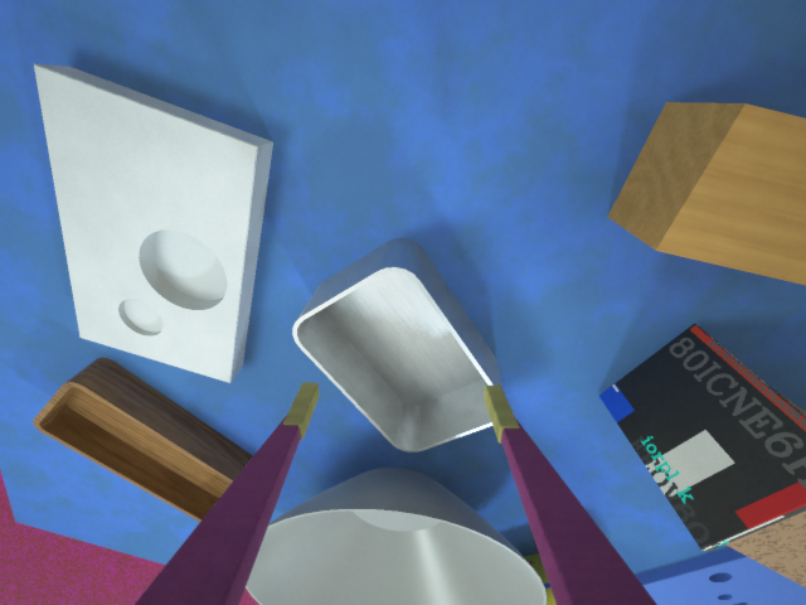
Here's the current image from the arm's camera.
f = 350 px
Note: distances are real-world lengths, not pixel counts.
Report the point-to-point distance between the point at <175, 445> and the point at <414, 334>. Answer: ~18.5 cm
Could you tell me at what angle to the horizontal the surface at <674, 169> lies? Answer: ~90 degrees
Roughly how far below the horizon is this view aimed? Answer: ~60 degrees
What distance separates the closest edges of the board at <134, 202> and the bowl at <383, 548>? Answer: ~8.5 cm
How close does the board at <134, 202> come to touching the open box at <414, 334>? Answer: ~3.5 cm
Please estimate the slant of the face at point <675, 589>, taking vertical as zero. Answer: ~90 degrees
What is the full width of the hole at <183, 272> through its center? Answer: ~4.6 cm
